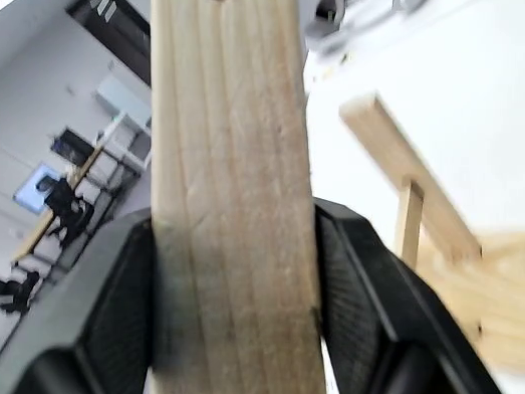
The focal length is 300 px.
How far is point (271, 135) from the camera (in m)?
0.076
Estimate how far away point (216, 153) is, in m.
0.076
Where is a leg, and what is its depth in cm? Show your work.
Position in the image: (230, 191)
Opposite edges: (151, 181), (309, 180)
Apparent size = √((309 − 151)² + (181 − 180)²) = 158 px
True size ≈ 3.9 cm
Depth = focal length × true size / apparent size = 300 × 3.9 / 158 = 7.4 cm
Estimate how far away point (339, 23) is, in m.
0.817
